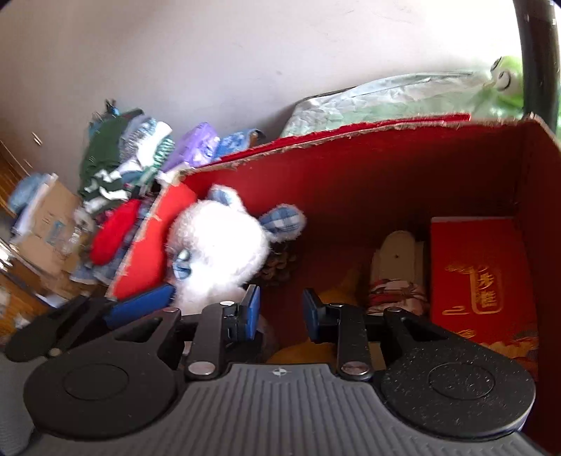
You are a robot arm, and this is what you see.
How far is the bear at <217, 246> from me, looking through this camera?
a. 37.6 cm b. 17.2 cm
b.
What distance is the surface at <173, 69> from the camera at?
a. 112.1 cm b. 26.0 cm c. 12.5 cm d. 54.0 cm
d.
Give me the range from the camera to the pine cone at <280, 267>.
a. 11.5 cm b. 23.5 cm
b.
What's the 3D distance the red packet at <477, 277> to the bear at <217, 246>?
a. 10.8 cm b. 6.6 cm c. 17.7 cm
c.
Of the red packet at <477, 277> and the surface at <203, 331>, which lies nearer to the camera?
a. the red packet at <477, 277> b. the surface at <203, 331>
b.
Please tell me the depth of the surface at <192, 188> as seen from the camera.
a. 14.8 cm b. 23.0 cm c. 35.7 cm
b.
